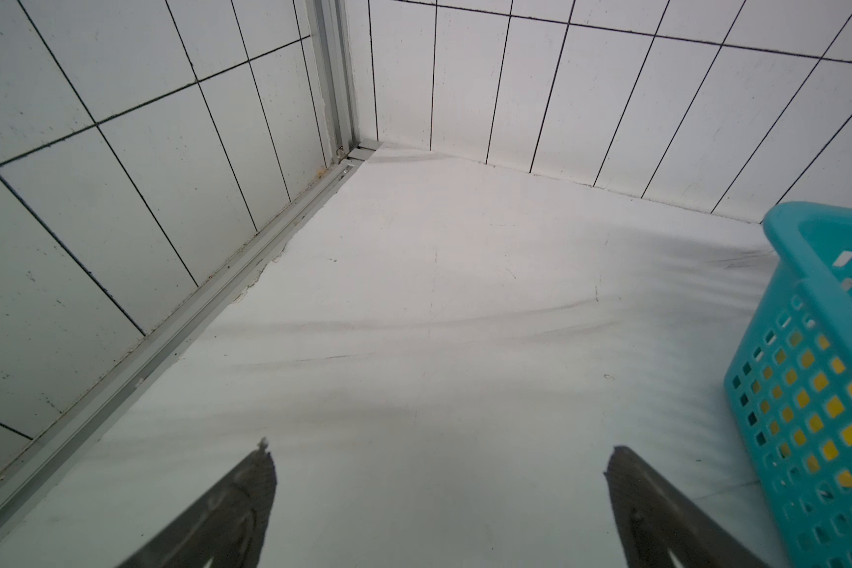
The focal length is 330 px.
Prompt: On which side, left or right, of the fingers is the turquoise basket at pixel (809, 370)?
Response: The answer is right.

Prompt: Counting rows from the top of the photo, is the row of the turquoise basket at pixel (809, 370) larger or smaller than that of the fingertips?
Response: The row number is smaller for the turquoise basket at pixel (809, 370).

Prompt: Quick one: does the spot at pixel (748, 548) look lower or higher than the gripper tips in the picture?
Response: In the picture, the spot at pixel (748, 548) appears lower than the gripper tips.

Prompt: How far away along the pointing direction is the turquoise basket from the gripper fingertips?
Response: 5.2 cm in the pointing direction.

